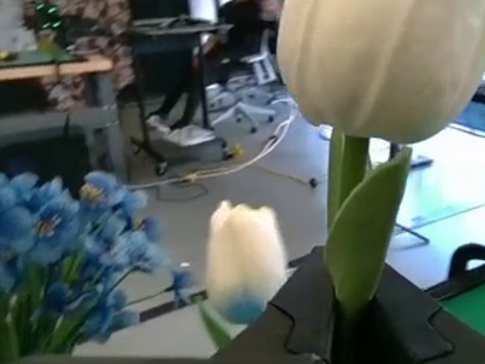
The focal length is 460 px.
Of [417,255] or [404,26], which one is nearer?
[404,26]

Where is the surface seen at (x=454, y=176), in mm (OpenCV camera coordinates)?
(1472, -36, 3059)

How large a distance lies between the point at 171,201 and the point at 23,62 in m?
1.098

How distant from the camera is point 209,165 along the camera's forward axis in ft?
11.139

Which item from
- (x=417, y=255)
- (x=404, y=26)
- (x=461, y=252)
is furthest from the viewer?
(x=417, y=255)

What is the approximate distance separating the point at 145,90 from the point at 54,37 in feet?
2.362

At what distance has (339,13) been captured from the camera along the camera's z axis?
0.074m

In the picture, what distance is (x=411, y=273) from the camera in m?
2.079

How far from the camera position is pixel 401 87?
0.239 feet

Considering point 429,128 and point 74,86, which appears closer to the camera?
point 429,128

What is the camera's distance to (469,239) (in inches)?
90.98

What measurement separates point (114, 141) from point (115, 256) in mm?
2872

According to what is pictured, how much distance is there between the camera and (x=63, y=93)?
2793 mm

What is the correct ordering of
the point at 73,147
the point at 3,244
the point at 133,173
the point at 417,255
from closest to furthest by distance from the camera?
the point at 3,244 < the point at 417,255 < the point at 73,147 < the point at 133,173

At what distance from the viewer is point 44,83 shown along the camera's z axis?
9.041ft

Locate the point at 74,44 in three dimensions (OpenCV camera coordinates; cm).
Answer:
(-99.6, -82.2, 290.2)

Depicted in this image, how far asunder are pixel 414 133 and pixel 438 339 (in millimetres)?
34

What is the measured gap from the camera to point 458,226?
2440 millimetres

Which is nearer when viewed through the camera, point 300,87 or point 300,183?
point 300,87

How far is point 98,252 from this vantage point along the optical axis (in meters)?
0.261

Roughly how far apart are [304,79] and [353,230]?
28 mm

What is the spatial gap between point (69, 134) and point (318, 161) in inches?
66.57

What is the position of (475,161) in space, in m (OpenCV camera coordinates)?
(1.768, -0.159, 3.322)
